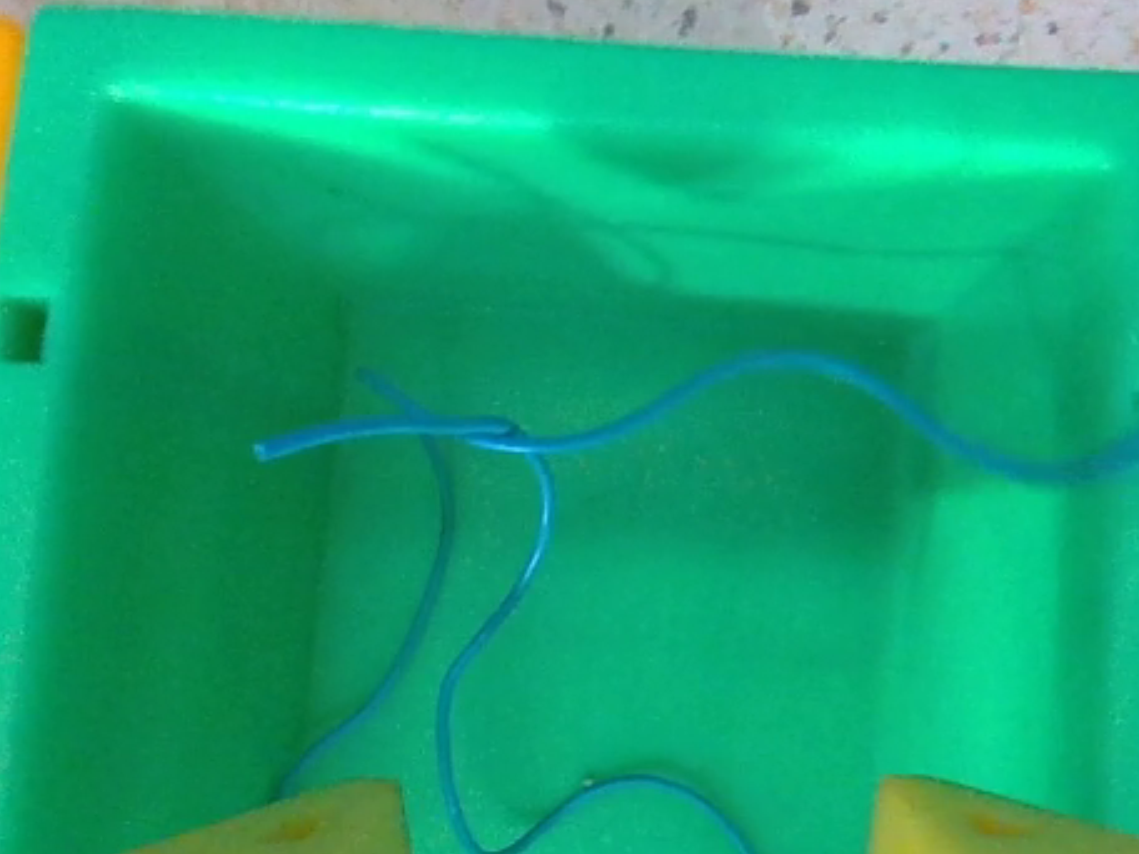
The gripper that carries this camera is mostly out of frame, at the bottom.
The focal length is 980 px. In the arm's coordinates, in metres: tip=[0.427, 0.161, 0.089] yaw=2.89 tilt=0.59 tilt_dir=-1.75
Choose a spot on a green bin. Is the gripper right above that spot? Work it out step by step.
Green bin: pixel (71, 355)
Spot straight below the gripper: (656, 726)
Offset right in the picture: about -0.056 m
Offset up in the picture: about 0.046 m
Picture right, in the arm's axes = (cos(yaw), sin(yaw)) = (cos(2.89), sin(2.89)) = (-0.969, 0.249)
Picture up, in the arm's axes = (-sin(yaw), cos(yaw)) = (-0.249, -0.969)
Move = offset right * picture right + offset up * picture up = -0.056 * (-0.969, 0.249) + 0.046 * (-0.249, -0.969) = (0.043, -0.059) m
New position = tip + move = (0.427, 0.161) + (0.043, -0.059) = (0.470, 0.102) m
Length of the move = sqrt(0.043^2 + (-0.059)^2) = 0.073 m
Lined up (within 0.02 m)? 0.073 >= 0.02, so no
